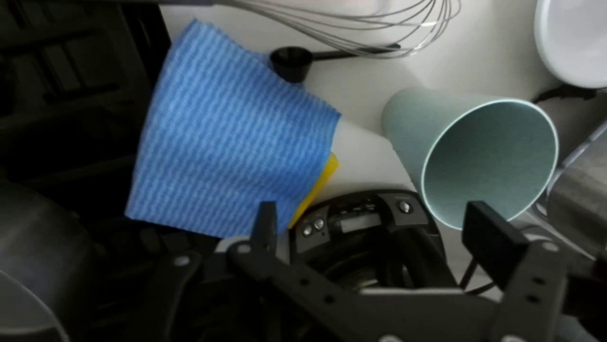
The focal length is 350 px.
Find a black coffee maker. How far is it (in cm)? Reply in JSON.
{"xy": [365, 228], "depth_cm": 34.2}
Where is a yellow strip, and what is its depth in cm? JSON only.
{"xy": [314, 190], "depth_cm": 32.7}
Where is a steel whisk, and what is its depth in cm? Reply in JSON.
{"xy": [370, 28], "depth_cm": 29.2}
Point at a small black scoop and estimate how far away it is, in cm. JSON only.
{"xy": [291, 64], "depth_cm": 27.9}
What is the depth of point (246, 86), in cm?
27.9
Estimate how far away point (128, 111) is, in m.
0.277
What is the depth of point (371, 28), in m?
0.292
